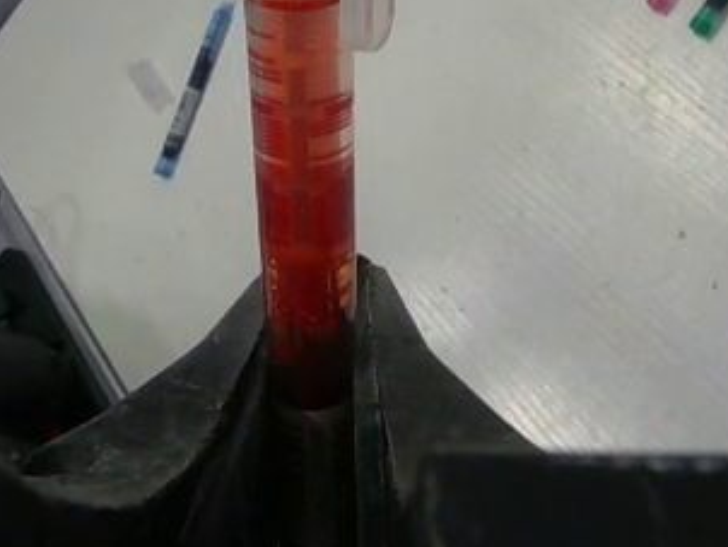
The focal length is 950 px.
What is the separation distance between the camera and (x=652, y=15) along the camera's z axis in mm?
440

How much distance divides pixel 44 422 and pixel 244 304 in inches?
19.36

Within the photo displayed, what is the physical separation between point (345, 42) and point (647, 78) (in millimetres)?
382

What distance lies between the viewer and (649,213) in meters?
0.427

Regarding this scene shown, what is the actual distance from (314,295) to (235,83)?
49.5 centimetres

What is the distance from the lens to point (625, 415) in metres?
0.421

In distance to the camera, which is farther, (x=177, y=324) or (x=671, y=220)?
(x=177, y=324)

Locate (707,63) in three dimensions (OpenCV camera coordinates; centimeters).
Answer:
(15.6, -9.6, 42.3)

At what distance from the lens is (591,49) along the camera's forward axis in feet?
1.490

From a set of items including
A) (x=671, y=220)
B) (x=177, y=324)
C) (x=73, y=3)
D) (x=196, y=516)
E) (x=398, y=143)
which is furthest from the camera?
(x=73, y=3)

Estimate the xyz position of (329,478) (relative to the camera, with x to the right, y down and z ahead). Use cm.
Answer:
(-0.4, 2.4, 11.4)

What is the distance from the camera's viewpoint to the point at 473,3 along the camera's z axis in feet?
1.617

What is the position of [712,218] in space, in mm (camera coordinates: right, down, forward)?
(152, -25, 413)

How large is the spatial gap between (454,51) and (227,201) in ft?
0.534

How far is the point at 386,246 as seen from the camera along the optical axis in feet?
1.635

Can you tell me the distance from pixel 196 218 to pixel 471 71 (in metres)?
0.192

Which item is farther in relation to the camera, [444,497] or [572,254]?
[572,254]

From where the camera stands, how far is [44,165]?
657mm

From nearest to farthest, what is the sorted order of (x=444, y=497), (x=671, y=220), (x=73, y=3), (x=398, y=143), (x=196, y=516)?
1. (x=444, y=497)
2. (x=196, y=516)
3. (x=671, y=220)
4. (x=398, y=143)
5. (x=73, y=3)

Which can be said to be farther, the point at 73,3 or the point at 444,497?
the point at 73,3

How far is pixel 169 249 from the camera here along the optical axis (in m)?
0.580

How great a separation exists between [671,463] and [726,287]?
396mm

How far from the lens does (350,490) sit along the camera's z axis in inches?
4.61
